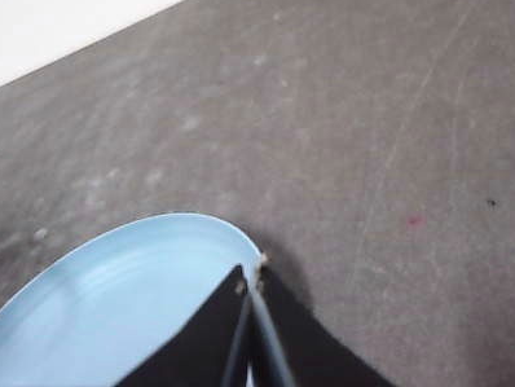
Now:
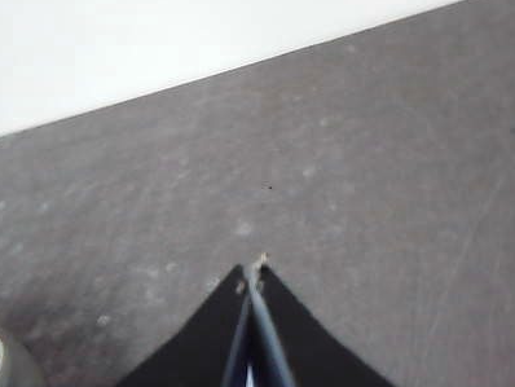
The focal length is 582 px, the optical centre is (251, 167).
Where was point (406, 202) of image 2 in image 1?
[362, 60]
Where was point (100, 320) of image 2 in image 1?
[37, 234]
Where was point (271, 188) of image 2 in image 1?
[220, 83]
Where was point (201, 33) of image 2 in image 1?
out of view
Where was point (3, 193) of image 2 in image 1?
out of view
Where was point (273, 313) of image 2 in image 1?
on the gripper
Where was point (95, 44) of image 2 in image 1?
out of view
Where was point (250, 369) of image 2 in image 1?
on the gripper
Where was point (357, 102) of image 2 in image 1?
out of view
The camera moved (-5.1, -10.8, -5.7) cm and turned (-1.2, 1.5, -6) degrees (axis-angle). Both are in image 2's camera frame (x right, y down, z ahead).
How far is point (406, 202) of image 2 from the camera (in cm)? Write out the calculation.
Match in image 1: (362, 60)
Lens distortion: small
With the camera's turn undone = (362, 60) rotated by (1.2, -1.5, 6) degrees = (358, 59)
Shift in y = 59 - 202 = -143 px
Pixels from centre = 59 - 167 = -108 px
Depth = (focal length · move down - pixels from centre · move ahead) / shift = (582 · (-10.8) - (-108) · (-5.7)) / (-143) = (-6285.6 - 615.6) / (-143) = -6901.2 / (-143) = 48.3 cm
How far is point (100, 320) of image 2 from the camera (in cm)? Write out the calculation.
Match in image 1: (37, 234)
Lens distortion: small
With the camera's turn undone = (37, 234) rotated by (1.2, -1.5, 6) degrees = (15, 199)
Shift in y = 199 - 320 = -121 px
Pixels from centre = 199 - 167 = 32 px
Depth = (focal length · move down - pixels from centre · move ahead) / shift = (582 · (-10.8) - 32 · (-5.7)) / (-121) = (-6285.6 - (-182.4)) / (-121) = -6103.2 / (-121) = 50.4 cm
